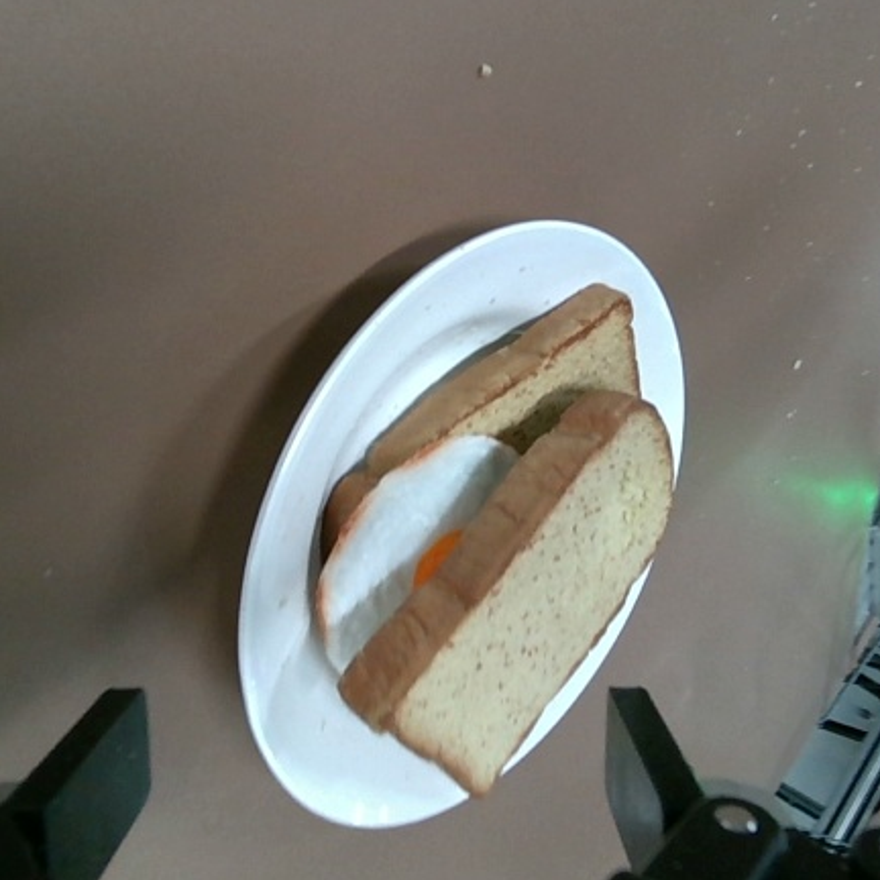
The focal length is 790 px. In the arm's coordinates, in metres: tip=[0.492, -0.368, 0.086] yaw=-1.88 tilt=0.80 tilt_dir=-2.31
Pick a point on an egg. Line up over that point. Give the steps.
Egg: pixel (402, 532)
Going straight down, the gripper lands at: (176, 541)
Offset right in the image ≈ 0.063 m
Offset up in the image ≈ -0.012 m
Image right, in the arm's axes = (cos(yaw), sin(yaw)) = (cos(-1.88), sin(-1.88)) = (-0.304, -0.953)
Image up, in the arm's axes = (-sin(yaw), cos(yaw)) = (0.953, -0.304)
Move = offset right × image right + offset up × image up = 0.063 × (-0.304, -0.953) + (-0.012) × (0.953, -0.304) = (-0.031, -0.056) m
Target = tip + move = (0.492, -0.368) + (-0.031, -0.056) = (0.461, -0.424) m
Length of the move = √((-0.031)² + (-0.056)²) = 0.064 m
Lined up before the move (within 0.02 m)? 0.064 ≥ 0.02, so no
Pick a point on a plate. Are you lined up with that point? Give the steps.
Plate: pixel (351, 775)
Going straight down, the gripper lands at: (176, 541)
Offset right in the image ≈ 0.036 m
Offset up in the image ≈ -0.098 m
Image right, in the arm's axes = (cos(yaw), sin(yaw)) = (cos(-1.88), sin(-1.88)) = (-0.304, -0.953)
Image up, in the arm's axes = (-sin(yaw), cos(yaw)) = (0.953, -0.304)
Move = offset right × image right + offset up × image up = 0.036 × (-0.304, -0.953) + (-0.098) × (0.953, -0.304) = (-0.104, -0.005) m
Target = tip + move = (0.492, -0.368) + (-0.104, -0.005) = (0.388, -0.373) m
Length of the move = √((-0.104)² + (-0.005)²) = 0.104 m
Lined up (within 0.02 m)? 0.104 ≥ 0.02, so no
